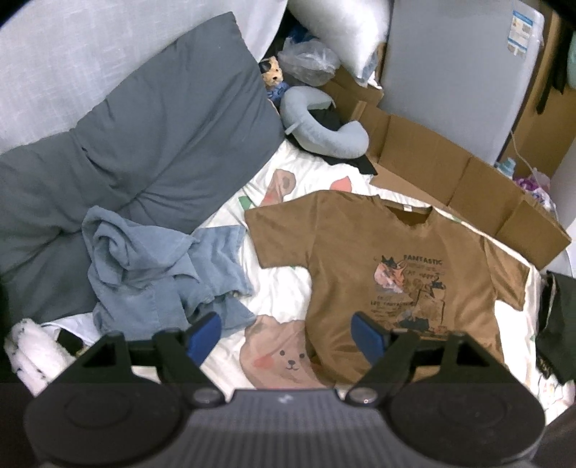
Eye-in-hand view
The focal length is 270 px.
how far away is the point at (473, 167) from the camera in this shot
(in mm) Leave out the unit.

624

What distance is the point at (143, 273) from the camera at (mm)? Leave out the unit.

431

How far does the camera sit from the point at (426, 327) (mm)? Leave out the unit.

495

